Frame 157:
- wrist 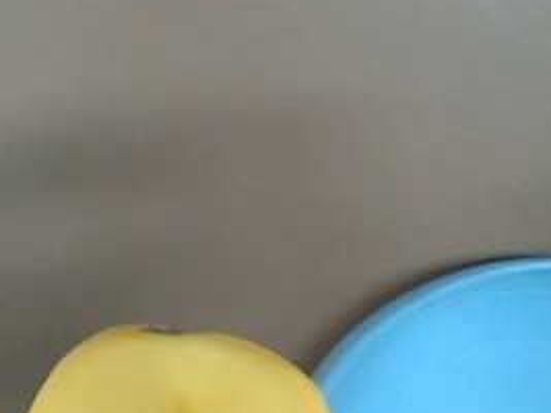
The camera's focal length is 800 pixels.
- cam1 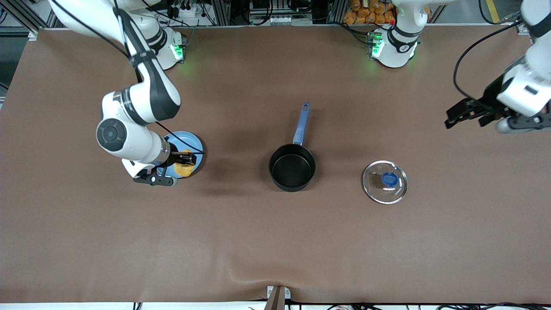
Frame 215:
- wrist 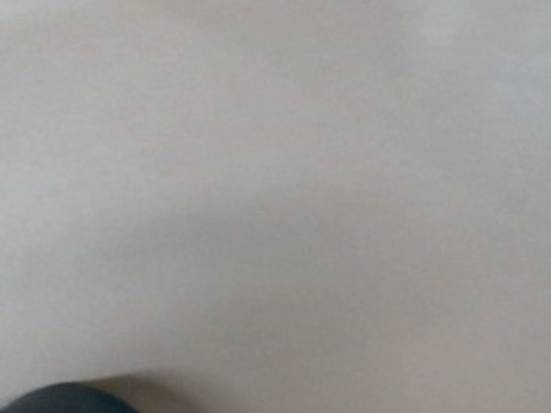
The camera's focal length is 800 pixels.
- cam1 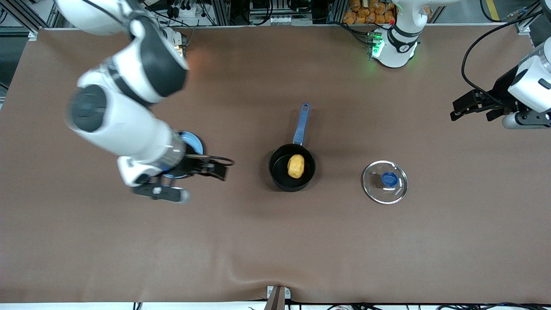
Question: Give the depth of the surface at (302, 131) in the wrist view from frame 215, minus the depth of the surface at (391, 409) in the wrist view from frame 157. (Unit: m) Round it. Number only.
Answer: 0.19

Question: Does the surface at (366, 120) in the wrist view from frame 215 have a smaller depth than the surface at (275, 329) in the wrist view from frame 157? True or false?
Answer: False.

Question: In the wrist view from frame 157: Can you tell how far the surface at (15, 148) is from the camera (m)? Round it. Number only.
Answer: 0.31

